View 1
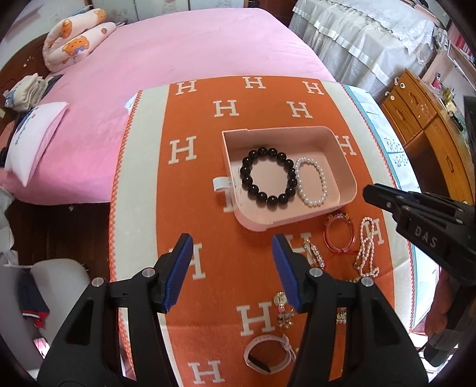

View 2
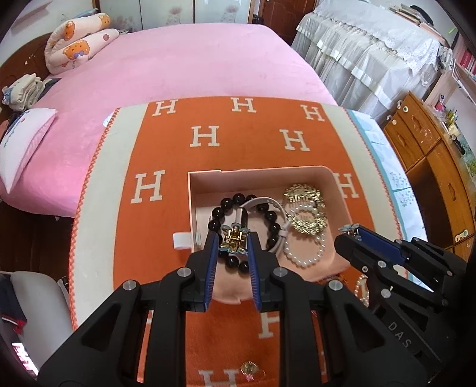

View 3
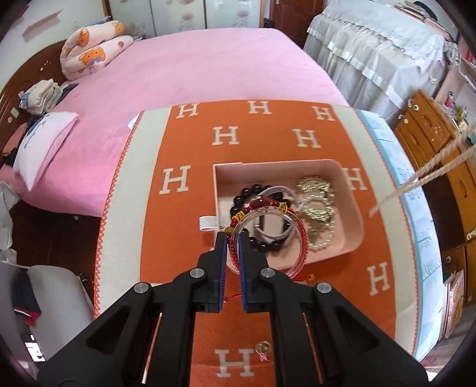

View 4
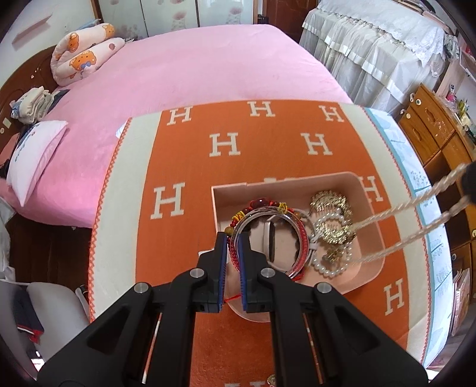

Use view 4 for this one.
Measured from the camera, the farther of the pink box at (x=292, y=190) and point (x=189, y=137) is point (x=189, y=137).
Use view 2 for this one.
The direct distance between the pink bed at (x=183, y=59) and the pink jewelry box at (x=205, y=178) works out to 89.3 centimetres.
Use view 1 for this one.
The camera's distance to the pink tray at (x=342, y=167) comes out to 27.2 centimetres.
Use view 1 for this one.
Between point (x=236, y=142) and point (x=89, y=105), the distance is 80.0 centimetres.
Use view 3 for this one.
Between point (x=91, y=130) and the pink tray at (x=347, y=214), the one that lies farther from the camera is point (x=91, y=130).
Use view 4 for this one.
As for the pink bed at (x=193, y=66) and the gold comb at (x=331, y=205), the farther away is the pink bed.
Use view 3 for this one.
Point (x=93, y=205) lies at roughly 59.0 centimetres from the camera.
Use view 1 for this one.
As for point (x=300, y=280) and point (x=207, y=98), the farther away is point (x=207, y=98).
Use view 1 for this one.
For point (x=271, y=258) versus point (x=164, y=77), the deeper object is point (x=164, y=77).
